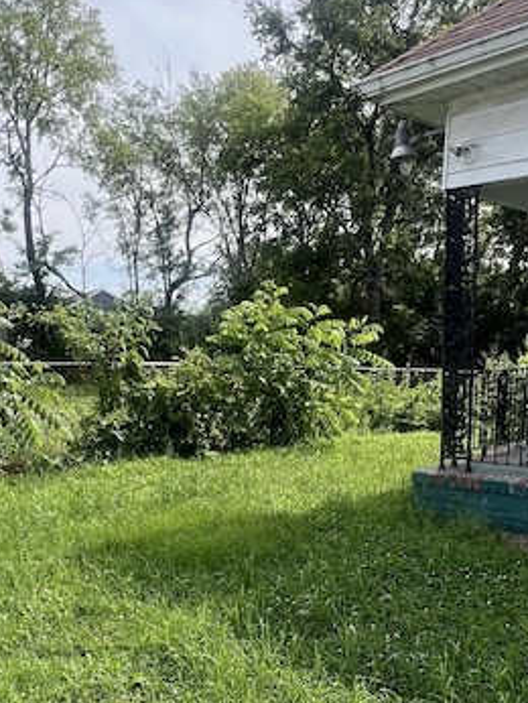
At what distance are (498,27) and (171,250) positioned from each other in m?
28.8

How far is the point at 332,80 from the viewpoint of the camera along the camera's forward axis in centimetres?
2520

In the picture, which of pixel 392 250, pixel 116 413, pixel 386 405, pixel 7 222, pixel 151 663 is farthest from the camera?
pixel 7 222

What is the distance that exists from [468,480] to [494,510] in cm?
32

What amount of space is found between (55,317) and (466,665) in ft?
22.9

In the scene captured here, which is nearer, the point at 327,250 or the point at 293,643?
the point at 293,643

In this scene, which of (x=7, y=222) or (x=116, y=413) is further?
(x=7, y=222)

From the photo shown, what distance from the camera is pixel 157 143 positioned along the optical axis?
32.9m

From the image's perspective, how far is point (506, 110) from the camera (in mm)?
6220

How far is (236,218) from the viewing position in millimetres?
31474

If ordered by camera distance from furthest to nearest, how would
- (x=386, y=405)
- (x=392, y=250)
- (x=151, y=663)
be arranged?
(x=392, y=250) > (x=386, y=405) > (x=151, y=663)

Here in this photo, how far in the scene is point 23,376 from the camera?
830 centimetres

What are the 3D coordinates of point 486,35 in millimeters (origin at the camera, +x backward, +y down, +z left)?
(-6082, -2106, -1554)

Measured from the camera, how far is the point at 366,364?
39.8 feet

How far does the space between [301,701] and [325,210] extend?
24.4 meters

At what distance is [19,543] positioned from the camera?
5087mm

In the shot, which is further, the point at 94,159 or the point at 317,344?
the point at 94,159

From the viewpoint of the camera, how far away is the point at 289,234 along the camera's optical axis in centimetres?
2877

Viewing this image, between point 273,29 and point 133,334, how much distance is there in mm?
19784

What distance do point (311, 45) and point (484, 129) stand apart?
67.7 feet

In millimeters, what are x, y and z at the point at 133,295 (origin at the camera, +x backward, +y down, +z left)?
(-9464, -570, 1576)

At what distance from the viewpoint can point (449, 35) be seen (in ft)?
22.3

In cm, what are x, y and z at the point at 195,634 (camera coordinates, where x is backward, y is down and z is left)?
(-352, 139, 33)
